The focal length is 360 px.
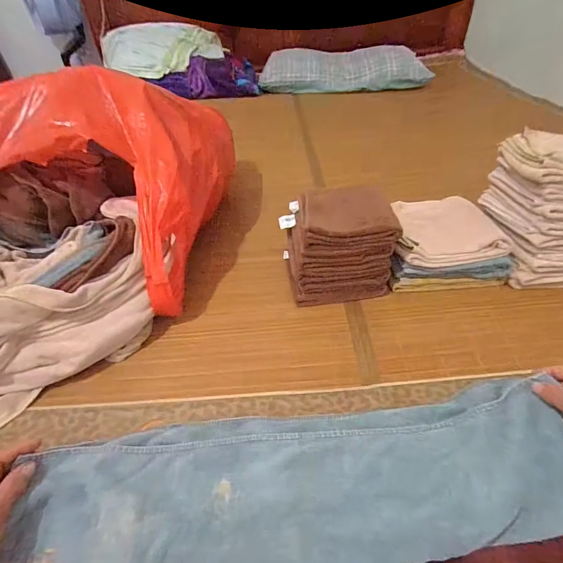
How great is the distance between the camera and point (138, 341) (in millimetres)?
524

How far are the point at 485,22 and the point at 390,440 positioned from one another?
1.99 metres

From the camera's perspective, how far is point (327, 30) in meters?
1.62

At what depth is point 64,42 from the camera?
1.66m

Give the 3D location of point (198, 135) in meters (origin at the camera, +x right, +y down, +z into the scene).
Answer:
(-0.143, -0.252, 0.623)

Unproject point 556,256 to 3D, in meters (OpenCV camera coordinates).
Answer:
(0.397, -0.036, 0.524)

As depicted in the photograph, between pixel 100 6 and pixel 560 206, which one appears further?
pixel 100 6

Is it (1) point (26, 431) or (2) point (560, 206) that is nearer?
(1) point (26, 431)

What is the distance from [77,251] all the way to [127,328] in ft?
0.42

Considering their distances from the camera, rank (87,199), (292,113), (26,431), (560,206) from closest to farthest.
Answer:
(26,431), (560,206), (87,199), (292,113)

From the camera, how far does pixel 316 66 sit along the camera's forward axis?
1.48m

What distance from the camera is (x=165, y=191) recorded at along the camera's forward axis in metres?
0.52

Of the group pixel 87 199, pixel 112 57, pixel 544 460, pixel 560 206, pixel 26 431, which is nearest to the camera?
pixel 544 460

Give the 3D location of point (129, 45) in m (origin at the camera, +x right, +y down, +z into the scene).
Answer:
(-0.629, -0.977, 1.497)

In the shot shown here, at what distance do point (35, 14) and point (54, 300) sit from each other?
1776 millimetres

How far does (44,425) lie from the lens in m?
0.45

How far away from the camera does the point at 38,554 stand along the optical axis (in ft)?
1.18

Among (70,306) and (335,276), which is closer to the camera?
(70,306)

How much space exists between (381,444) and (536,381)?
0.634 ft

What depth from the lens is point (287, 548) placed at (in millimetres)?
364

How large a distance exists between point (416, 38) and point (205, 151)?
1.69m

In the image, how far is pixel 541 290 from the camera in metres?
0.55

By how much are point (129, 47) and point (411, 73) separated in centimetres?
113.9
